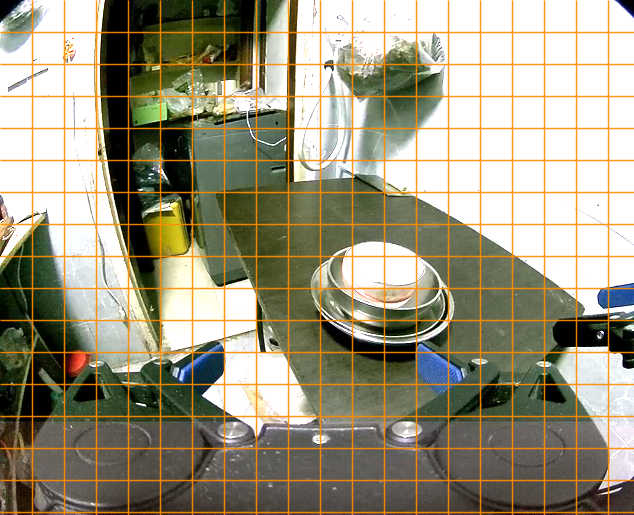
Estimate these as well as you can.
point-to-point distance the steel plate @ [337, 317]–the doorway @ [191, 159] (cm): 129
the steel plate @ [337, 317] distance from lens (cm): 29
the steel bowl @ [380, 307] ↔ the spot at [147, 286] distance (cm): 168
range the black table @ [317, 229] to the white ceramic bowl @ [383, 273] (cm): 26
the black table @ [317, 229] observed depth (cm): 54
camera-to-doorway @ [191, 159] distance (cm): 124
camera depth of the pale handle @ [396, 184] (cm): 77
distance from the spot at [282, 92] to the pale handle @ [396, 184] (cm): 102
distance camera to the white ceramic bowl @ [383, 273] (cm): 29
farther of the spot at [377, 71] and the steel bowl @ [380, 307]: spot at [377, 71]
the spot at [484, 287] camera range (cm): 40
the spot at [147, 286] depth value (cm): 154
